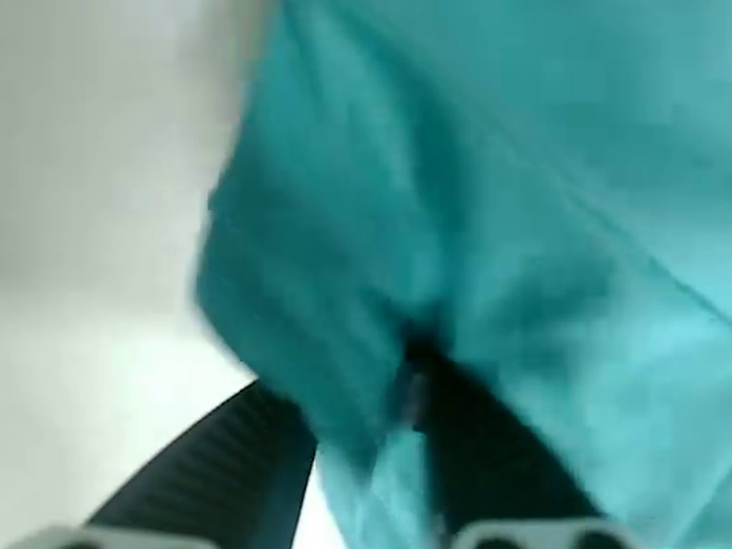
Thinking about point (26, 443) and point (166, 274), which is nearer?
point (166, 274)

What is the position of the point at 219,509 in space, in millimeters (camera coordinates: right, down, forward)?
(-20, 32, 85)

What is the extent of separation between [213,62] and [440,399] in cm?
6.8

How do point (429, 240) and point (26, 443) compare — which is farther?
point (26, 443)

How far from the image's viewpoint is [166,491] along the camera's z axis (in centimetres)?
8.7

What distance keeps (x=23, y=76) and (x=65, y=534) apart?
0.225 ft

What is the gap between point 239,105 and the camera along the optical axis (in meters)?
0.095

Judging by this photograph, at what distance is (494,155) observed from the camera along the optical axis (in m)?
0.101

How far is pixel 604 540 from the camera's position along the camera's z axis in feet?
0.254

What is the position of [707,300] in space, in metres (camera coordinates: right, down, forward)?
(0.061, 0.005, 0.111)

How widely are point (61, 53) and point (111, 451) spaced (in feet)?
0.287

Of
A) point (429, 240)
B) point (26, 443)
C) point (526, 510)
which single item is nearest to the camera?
point (526, 510)

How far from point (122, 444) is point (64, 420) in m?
0.014

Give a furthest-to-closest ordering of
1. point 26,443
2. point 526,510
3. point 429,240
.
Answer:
1. point 26,443
2. point 429,240
3. point 526,510

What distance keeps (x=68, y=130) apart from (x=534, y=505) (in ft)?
0.302

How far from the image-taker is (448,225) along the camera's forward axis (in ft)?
0.352

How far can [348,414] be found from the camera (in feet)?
0.395

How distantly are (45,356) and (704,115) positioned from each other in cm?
12.9

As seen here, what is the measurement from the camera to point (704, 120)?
9.5cm

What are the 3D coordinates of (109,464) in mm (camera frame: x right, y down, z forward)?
(-59, 44, 142)

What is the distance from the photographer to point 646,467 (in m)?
0.126

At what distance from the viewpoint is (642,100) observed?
3.72 inches
